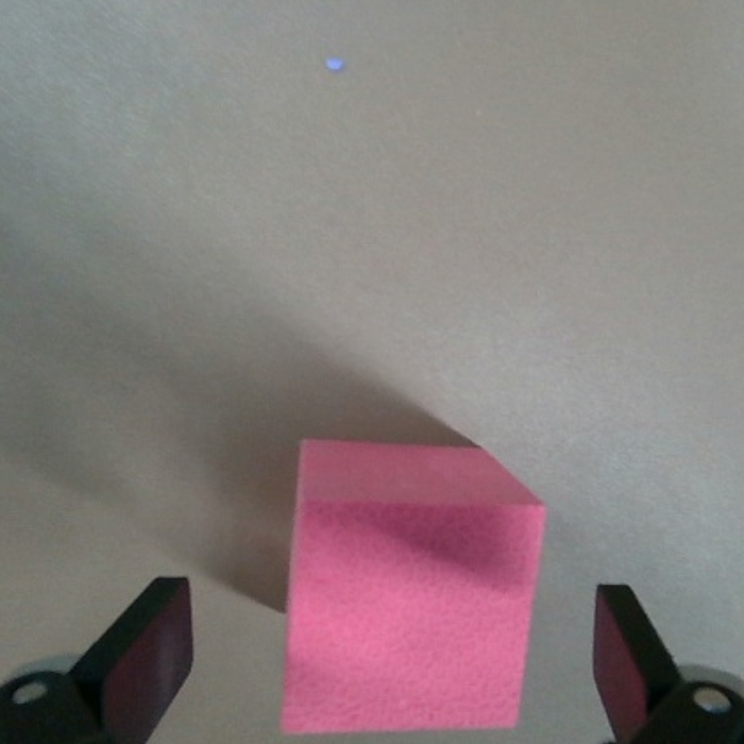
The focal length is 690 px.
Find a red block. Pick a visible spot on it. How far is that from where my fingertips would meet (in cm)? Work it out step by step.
Where the fingertips would meet: at (393, 618), depth ≈ 16.4 cm
Red block: at (409, 610), depth ≈ 15.9 cm
Ahead = object depth - fingertip depth = 15.9 - 16.4 = -0.5 cm
Right of the fingertips ≈ 0.4 cm
Down from the fingertips ≈ -0.4 cm
Total distance = √(ahead² + right² + down²) = √((-0.5)² + 0.4² + (-0.4)²) = 0.8 cm
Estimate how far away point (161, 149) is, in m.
0.20
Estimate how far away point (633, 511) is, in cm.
23.8
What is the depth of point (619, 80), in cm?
21.9
